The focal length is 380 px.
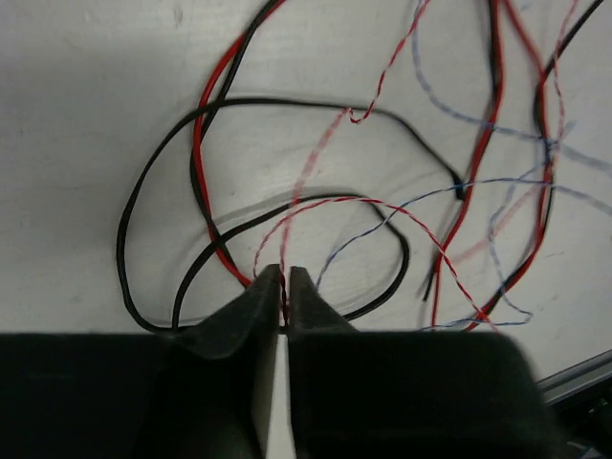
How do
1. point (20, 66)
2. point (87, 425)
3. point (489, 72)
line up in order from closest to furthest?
point (87, 425) < point (20, 66) < point (489, 72)

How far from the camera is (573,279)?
33.8cm

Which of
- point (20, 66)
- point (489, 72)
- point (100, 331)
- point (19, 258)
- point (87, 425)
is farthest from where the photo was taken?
point (489, 72)

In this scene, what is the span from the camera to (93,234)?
0.183 metres

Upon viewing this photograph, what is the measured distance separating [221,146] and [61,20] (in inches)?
3.16

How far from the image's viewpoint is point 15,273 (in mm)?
178

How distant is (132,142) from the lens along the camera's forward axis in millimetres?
174

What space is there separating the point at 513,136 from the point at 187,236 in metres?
0.221

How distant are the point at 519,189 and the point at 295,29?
199 millimetres

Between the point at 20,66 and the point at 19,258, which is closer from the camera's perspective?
the point at 20,66

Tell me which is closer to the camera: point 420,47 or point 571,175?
point 420,47

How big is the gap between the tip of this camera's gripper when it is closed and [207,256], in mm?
66

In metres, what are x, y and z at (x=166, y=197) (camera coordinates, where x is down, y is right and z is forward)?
(-0.018, -0.066, 0.189)

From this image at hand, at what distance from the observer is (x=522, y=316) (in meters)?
0.333

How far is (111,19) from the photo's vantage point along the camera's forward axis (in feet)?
0.504

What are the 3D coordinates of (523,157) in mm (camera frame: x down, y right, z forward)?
(-53, 157, 261)

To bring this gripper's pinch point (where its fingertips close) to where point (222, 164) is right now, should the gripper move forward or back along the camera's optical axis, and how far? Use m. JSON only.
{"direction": "forward", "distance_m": 0.043}

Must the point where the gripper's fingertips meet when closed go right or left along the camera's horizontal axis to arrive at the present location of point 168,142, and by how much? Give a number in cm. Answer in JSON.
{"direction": "left", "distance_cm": 5.7}

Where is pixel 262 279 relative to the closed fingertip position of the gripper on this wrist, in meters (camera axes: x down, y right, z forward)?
(-0.001, -0.007, -0.026)

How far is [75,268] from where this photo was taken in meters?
0.187

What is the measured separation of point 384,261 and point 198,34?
173 millimetres

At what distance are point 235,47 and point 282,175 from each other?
67 millimetres

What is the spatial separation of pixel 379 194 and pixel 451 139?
58 mm

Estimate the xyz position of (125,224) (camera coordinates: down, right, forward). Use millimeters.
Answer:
(-4, -86, 185)

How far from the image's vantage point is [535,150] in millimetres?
262

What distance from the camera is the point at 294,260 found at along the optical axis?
0.229m

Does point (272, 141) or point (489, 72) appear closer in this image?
point (272, 141)
